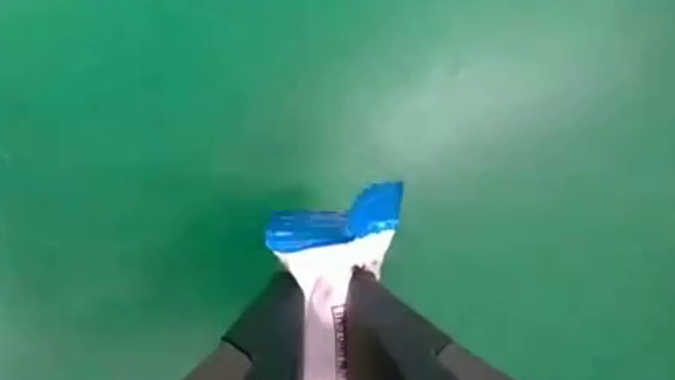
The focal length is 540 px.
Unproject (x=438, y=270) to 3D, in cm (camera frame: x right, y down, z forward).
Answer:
(2.7, 2.2, 14.8)

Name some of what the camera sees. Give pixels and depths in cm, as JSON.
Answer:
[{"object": "blue-and-white candy", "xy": [324, 263], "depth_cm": 10.2}]

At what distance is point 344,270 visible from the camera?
0.339 feet

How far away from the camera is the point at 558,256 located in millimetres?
157

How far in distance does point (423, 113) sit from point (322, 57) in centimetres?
3.0

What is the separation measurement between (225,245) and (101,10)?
2.49 inches

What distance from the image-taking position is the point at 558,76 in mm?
153

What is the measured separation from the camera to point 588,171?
0.517 ft

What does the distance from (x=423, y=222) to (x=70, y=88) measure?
9.5 cm

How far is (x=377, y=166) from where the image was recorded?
0.463 ft

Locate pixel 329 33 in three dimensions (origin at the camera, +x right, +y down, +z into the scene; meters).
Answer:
(-0.002, -0.039, 0.135)

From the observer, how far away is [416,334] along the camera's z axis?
78 mm

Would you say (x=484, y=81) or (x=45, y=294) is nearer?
(x=45, y=294)

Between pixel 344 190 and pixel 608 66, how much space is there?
81 mm

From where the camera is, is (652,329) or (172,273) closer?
(172,273)

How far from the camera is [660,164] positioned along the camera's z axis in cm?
16.3

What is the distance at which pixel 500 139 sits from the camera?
0.15 meters
